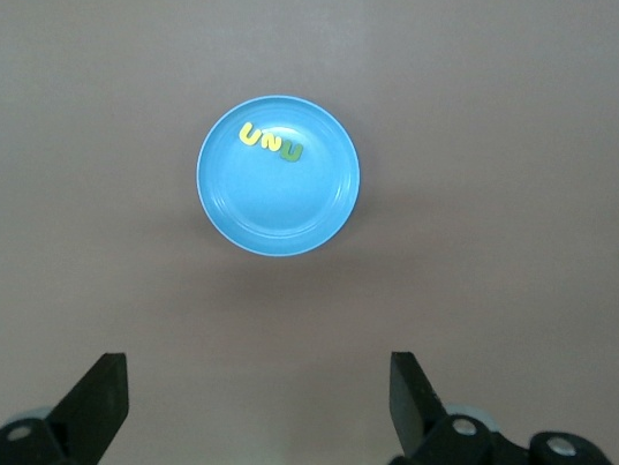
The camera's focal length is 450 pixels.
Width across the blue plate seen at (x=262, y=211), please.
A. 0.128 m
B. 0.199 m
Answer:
B
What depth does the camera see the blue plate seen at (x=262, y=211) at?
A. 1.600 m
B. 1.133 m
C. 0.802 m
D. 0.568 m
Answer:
D
